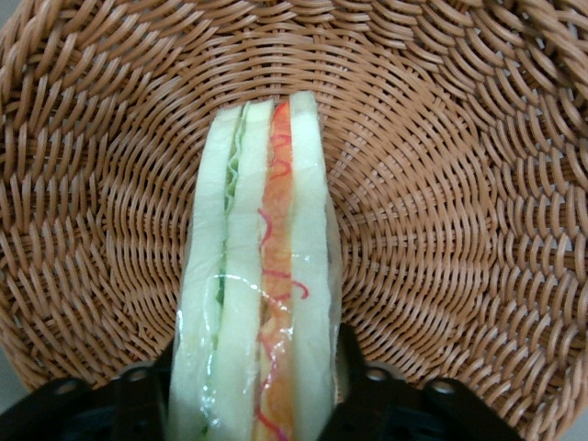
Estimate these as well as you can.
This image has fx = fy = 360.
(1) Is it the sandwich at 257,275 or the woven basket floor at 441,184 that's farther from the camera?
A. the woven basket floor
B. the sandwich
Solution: A.
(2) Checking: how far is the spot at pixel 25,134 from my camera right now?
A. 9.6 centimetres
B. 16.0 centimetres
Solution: B.
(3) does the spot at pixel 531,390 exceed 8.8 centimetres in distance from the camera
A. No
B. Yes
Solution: B.
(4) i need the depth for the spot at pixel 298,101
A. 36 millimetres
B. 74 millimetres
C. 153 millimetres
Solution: C.
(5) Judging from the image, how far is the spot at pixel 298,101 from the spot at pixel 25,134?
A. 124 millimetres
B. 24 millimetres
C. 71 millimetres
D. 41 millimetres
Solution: A.
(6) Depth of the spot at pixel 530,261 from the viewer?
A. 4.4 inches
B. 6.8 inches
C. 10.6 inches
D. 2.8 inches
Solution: B.
